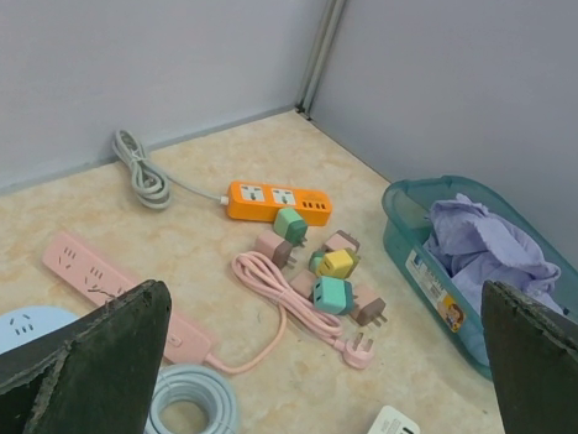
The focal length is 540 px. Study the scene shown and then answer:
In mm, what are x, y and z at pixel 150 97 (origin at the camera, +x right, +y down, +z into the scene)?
(-214, -185, 843)

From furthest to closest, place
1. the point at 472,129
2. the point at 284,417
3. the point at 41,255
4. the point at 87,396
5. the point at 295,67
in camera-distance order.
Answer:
the point at 295,67
the point at 472,129
the point at 41,255
the point at 284,417
the point at 87,396

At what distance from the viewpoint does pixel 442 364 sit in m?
0.69

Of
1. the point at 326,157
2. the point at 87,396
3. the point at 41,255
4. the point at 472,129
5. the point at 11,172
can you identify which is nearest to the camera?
the point at 87,396

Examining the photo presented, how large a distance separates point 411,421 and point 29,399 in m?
0.60

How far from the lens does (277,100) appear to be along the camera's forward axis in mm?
1089

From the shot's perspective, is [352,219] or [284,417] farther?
[352,219]

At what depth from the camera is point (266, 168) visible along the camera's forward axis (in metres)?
0.91

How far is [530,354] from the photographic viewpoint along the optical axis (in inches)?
4.32

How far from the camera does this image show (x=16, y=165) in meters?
0.75

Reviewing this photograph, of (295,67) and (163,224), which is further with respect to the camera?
(295,67)

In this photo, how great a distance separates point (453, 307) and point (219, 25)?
1.833ft

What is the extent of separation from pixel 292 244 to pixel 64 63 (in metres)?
0.38

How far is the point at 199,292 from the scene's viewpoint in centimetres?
67.8

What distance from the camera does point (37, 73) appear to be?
2.258 feet

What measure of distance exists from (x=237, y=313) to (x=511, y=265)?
0.37 m

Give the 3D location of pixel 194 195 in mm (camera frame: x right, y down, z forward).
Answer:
(-141, -31, 812)

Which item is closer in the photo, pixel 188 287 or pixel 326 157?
pixel 188 287

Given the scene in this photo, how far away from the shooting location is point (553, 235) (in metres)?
0.87

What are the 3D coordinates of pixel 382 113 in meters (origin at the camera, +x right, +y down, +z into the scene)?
(0.183, -0.202, 1.034)

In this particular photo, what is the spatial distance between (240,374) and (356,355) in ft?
0.47

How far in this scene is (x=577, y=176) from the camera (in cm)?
81.5

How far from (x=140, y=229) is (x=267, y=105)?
1.451 ft
